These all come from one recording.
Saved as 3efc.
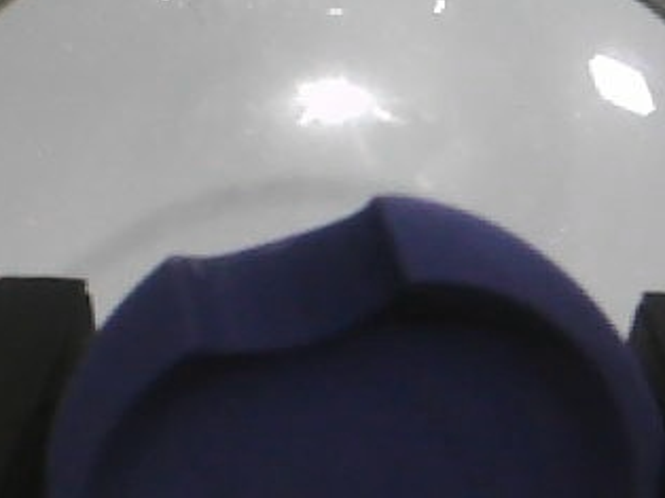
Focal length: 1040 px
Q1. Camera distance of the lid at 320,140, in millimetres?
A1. Roughly 237 mm.

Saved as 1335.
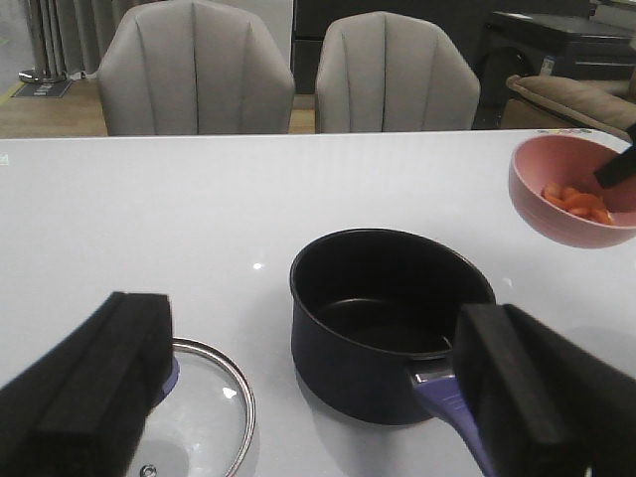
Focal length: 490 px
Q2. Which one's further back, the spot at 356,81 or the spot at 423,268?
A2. Farther: the spot at 356,81

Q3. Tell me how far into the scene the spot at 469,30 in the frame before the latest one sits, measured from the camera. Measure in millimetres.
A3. The camera is 235 mm from the spot at 469,30 in the frame before the latest one.

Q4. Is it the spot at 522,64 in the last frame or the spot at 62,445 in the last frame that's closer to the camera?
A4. It's the spot at 62,445 in the last frame.

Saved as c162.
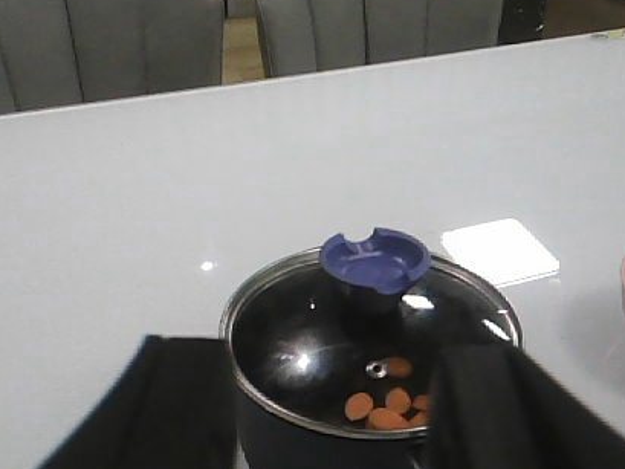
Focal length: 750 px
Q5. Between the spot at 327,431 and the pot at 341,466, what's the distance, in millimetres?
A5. Best guess: 27 mm.

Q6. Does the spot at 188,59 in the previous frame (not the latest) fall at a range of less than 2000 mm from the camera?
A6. yes

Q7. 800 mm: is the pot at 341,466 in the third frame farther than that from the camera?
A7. no

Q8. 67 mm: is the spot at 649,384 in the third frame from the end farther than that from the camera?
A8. yes

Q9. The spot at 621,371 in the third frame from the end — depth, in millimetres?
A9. Estimated at 90 mm.

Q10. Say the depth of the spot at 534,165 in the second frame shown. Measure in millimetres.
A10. About 502 mm.

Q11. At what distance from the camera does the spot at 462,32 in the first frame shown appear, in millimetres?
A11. That's 235 mm.

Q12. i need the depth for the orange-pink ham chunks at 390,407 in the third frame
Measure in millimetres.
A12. Around 376 mm.

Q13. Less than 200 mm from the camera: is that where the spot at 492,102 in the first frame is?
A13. no

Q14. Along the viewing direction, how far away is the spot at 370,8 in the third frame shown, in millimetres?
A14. I'd estimate 1435 mm.

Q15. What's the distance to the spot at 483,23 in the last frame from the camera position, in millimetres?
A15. I'd estimate 1392 mm.

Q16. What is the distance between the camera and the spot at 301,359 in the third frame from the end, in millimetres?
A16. 91 mm or so.

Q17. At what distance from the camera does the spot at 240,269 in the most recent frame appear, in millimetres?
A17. The camera is 622 mm from the spot at 240,269 in the most recent frame.

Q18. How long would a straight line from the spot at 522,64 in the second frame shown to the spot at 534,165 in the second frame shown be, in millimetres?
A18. Straight line: 1820 mm.

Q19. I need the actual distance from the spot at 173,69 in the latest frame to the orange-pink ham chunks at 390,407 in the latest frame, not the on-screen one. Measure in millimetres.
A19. My estimate is 1070 mm.

